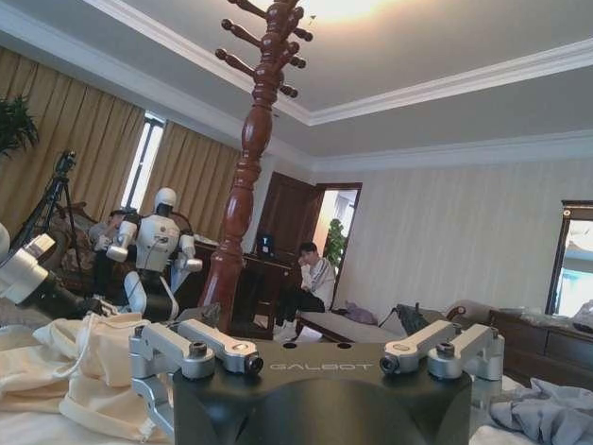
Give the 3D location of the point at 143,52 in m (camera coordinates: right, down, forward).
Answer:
(-1.485, -1.648, 3.547)

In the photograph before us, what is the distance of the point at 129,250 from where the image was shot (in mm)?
2648

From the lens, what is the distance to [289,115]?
4.13m

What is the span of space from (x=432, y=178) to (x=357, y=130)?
0.95 m

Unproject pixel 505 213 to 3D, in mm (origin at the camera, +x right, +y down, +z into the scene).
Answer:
(1856, -83, 3294)

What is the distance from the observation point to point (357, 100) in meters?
3.70

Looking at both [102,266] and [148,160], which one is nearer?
[102,266]

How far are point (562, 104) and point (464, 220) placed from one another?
126.2cm

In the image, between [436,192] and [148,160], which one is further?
[148,160]

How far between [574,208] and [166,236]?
10.053 ft

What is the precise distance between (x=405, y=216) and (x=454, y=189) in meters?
0.60

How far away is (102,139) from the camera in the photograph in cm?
447.4

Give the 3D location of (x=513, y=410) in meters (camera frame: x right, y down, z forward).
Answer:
(0.470, 0.408, 0.798)

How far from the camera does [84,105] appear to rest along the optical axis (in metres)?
4.35

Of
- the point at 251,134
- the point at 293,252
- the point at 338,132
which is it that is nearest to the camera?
the point at 251,134

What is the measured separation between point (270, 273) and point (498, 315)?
6.642ft

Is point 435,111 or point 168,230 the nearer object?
point 168,230

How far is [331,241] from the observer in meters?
4.98

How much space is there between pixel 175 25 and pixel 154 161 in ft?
6.65

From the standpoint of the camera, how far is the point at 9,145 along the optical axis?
361.9 cm

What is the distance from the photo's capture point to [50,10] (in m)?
3.23

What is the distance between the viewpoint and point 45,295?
56.2 centimetres

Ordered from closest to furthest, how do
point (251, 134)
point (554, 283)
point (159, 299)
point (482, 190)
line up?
point (251, 134) → point (159, 299) → point (554, 283) → point (482, 190)
